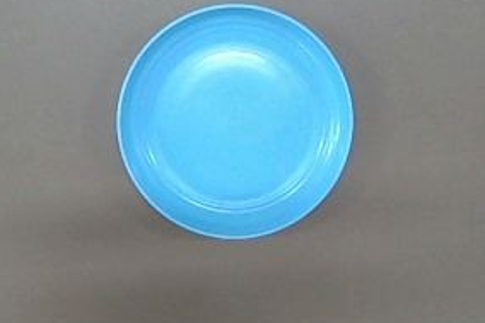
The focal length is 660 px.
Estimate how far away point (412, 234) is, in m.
0.597
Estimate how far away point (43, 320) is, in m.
0.608
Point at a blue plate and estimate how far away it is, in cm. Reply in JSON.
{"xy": [234, 122], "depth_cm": 57.4}
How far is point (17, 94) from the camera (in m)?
0.575
